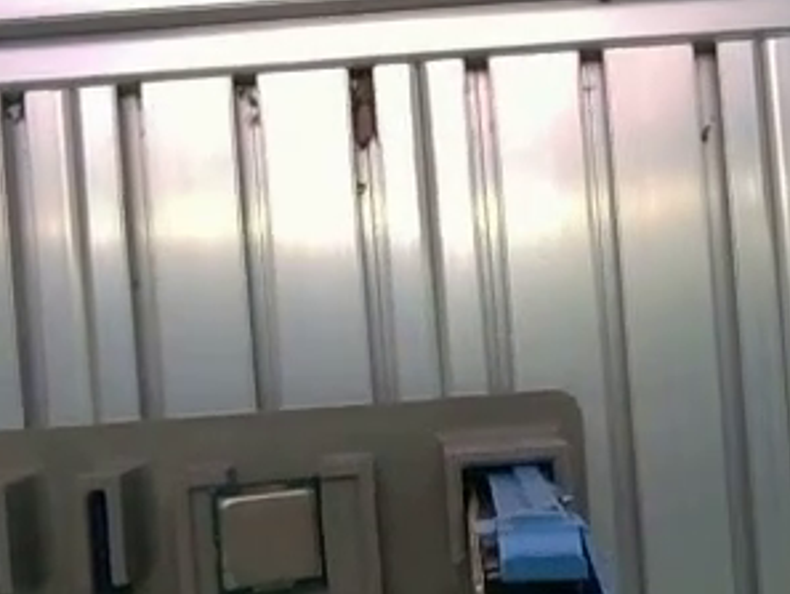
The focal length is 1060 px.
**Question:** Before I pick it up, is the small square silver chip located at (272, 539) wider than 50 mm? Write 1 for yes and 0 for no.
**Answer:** 0

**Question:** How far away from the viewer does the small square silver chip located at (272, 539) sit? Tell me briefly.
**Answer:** The small square silver chip located at (272, 539) is at a depth of 0.345 m.

